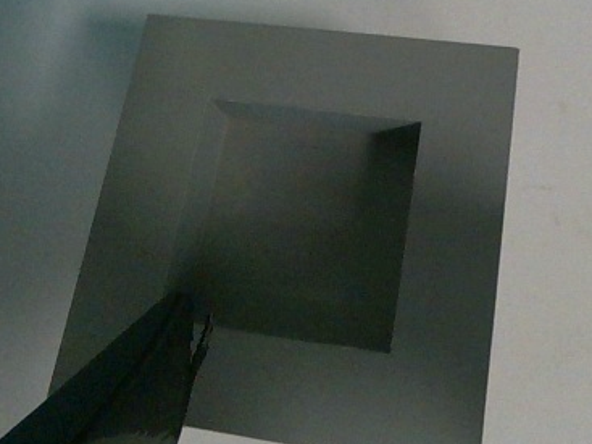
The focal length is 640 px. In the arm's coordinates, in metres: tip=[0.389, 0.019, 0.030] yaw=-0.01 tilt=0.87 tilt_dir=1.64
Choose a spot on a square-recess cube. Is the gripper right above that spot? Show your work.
Square-recess cube: at (465, 239)
Going straight down, the gripper lands at: (427, 313)
Gap right in the image ≈ 0.008 m
Gap up in the image ≈ 0.014 m
Image right, in the arm's axes = (cos(yaw), sin(yaw)) = (cos(-0.01), sin(-0.01)) = (1.000, -0.010)
Image up, in the arm's axes = (-sin(yaw), cos(yaw)) = (0.010, 1.000)
Move = gap right × image right + gap up × image up = 0.008 × (1.000, -0.010) + 0.014 × (0.010, 1.000) = (0.008, 0.014) m
Target = tip + move = (0.389, 0.019) + (0.008, 0.014) = (0.397, 0.033) m
Distance to move = √(0.008² + 0.014²) = 0.016 m
Lined up (within 0.02 m)? 0.016 < 0.02, so yes
